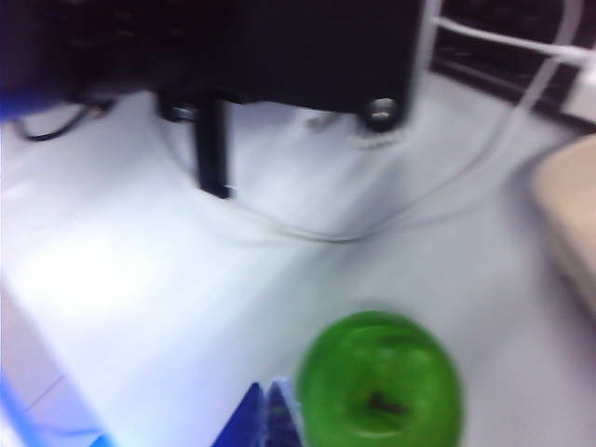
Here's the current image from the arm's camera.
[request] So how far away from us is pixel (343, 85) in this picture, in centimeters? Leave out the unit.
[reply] 13.5
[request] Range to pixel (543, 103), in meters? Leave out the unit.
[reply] 0.274
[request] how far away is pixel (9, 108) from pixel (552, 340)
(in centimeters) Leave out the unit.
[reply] 27.3
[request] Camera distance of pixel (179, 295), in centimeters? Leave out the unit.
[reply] 28.0
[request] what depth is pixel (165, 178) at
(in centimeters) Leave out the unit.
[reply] 31.5
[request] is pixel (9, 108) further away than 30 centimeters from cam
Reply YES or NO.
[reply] NO
